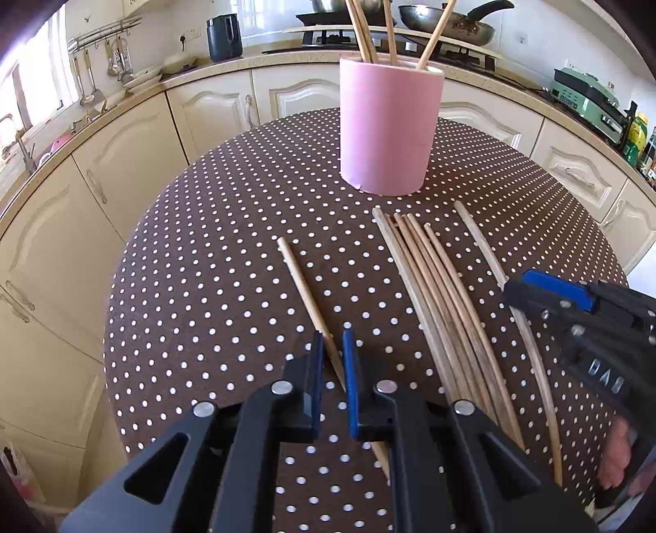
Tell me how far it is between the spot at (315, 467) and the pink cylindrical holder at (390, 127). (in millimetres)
approx. 211 mm
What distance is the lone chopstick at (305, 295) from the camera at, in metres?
approx. 0.148 m
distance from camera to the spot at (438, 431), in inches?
approx. 2.4 in
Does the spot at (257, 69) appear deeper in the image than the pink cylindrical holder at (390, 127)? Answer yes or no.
yes
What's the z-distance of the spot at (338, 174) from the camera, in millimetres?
approx. 225 mm
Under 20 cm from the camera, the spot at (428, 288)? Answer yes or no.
yes
